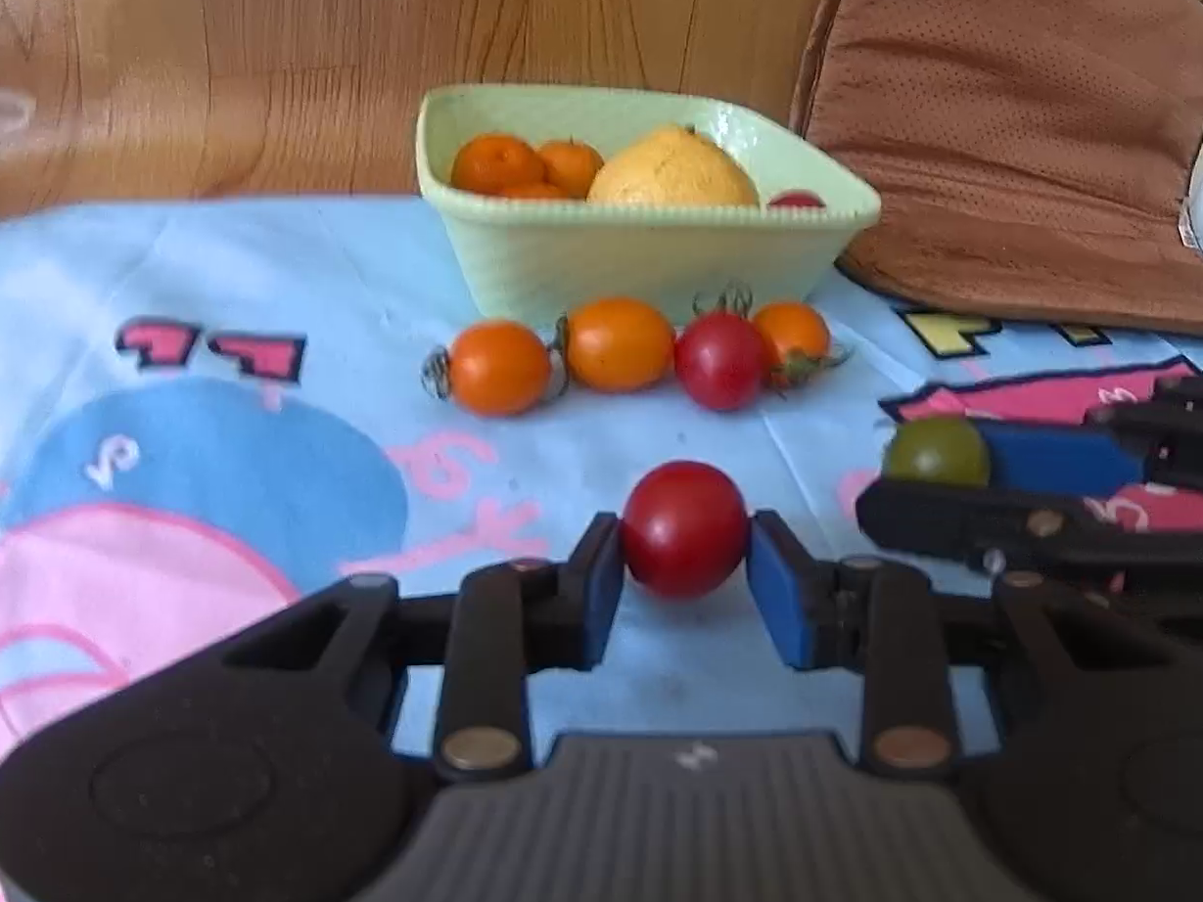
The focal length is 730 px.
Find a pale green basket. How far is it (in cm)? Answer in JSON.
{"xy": [532, 259], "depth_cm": 22.5}
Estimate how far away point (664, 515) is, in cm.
14.2
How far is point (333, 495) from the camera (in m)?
0.17
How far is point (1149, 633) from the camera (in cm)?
7.2
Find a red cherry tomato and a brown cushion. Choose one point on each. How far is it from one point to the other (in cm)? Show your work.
Red cherry tomato: pixel (685, 516), depth ~ 14.2 cm
Brown cushion: pixel (1006, 65), depth ~ 39.7 cm
Difference in the image plane ~ 28.9 cm
Depth difference = 39.7 - 14.2 = 25.5 cm
Distance = sqrt(difference in the image plane**2 + depth difference**2) = sqrt(28.9**2 + 25.5**2) = 38.5 cm
